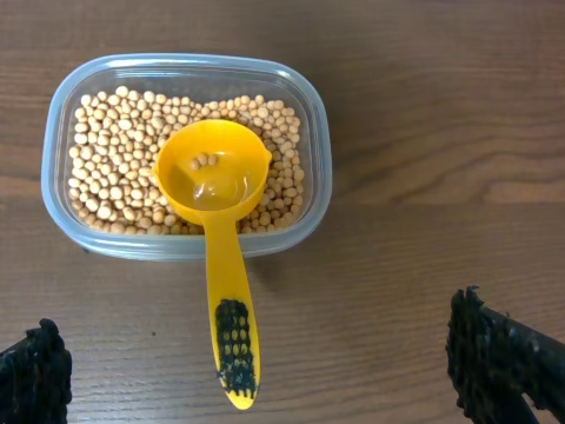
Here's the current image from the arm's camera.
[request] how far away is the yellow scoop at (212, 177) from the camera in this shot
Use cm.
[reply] 24.1 centimetres.
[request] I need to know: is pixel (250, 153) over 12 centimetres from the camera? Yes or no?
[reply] Yes.
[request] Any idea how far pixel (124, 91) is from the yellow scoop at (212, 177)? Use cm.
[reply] 7.5 centimetres.
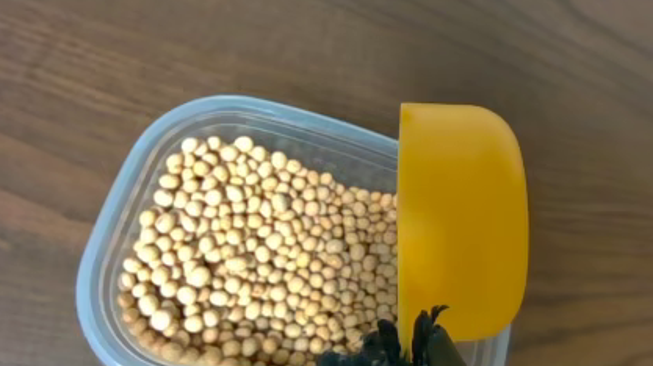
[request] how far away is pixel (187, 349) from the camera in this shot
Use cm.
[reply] 19.6 centimetres.
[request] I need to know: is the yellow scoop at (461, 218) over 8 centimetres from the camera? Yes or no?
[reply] Yes.
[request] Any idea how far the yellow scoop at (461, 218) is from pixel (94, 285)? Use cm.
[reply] 13.3 centimetres.
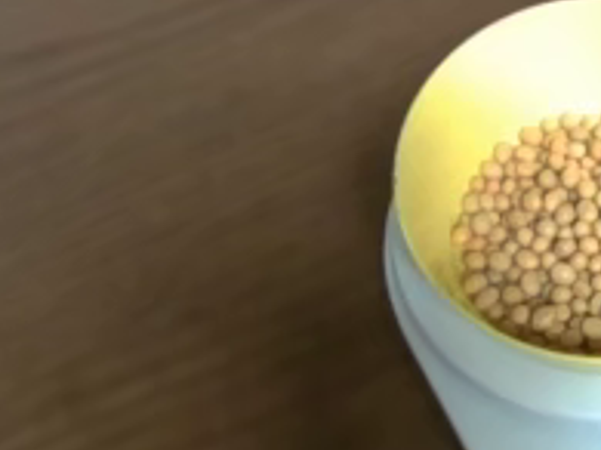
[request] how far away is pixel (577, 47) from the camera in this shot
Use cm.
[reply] 31.1 centimetres.
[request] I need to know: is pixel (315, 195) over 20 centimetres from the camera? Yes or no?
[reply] Yes.
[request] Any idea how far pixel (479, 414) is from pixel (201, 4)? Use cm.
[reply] 23.0 centimetres.
